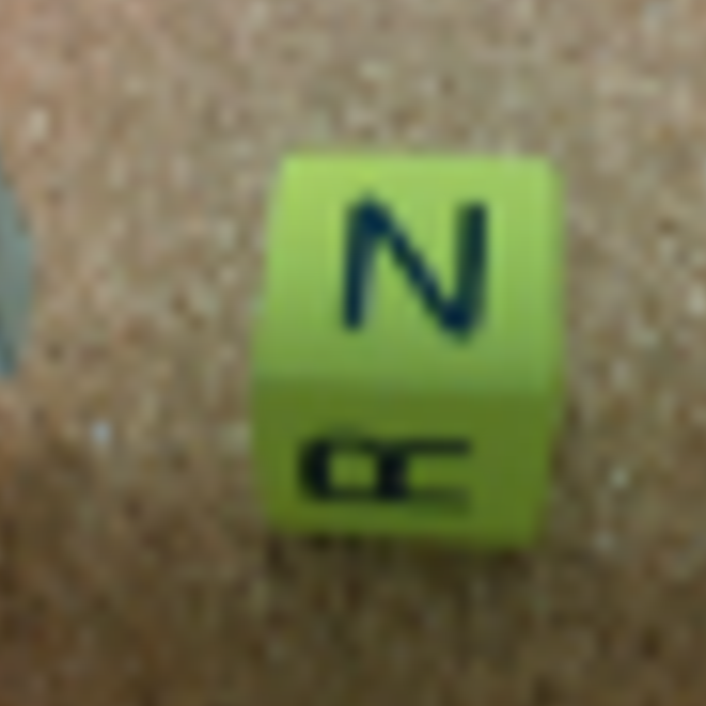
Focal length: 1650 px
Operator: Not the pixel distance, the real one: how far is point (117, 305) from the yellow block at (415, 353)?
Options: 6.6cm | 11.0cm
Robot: 6.6cm
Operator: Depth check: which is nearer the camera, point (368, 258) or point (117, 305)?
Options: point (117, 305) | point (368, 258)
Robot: point (368, 258)
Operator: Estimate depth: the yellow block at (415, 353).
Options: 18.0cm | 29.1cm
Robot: 18.0cm
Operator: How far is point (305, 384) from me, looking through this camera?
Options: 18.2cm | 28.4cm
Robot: 18.2cm
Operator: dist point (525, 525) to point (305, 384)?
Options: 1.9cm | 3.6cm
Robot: 3.6cm
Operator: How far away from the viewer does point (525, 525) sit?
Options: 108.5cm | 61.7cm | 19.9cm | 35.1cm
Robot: 19.9cm
